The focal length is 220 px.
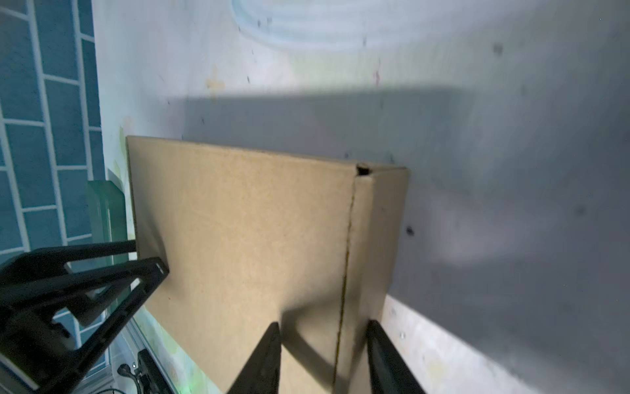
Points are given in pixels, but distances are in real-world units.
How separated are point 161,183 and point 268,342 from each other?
12.5 cm

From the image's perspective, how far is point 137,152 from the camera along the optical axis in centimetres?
16.4

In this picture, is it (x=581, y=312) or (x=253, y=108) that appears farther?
(x=253, y=108)

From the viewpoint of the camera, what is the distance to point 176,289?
156mm

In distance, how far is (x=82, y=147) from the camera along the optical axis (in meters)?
0.373

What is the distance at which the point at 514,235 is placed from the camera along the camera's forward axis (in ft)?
0.261

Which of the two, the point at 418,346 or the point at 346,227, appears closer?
the point at 346,227

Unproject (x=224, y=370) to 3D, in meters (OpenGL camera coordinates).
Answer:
(-0.058, -0.092, -0.132)

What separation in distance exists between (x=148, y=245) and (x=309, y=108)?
163 mm

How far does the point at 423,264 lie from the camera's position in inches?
3.86

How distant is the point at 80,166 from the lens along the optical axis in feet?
1.245

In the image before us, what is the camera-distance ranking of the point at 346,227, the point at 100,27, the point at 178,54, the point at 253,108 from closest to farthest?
the point at 346,227 < the point at 253,108 < the point at 178,54 < the point at 100,27

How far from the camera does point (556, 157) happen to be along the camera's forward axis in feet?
0.232

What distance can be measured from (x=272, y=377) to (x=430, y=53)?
5.00 inches

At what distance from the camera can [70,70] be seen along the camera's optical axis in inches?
13.17

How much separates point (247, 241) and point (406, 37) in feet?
0.345

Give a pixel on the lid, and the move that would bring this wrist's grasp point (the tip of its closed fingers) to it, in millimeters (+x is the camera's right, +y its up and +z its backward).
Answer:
(239, 222), offset (-37, 43, -9)

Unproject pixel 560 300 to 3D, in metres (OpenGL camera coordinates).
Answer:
(0.081, -0.030, -0.075)
